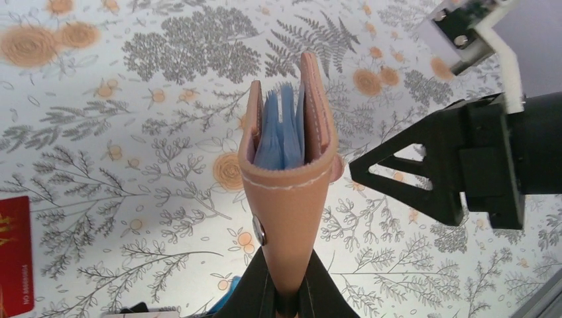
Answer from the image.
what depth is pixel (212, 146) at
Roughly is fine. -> Roughly 11 inches from the viewpoint.
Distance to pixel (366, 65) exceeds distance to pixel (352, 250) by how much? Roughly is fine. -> Something like 4 inches.
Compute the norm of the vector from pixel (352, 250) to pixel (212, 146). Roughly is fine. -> Around 7 inches, point to point.
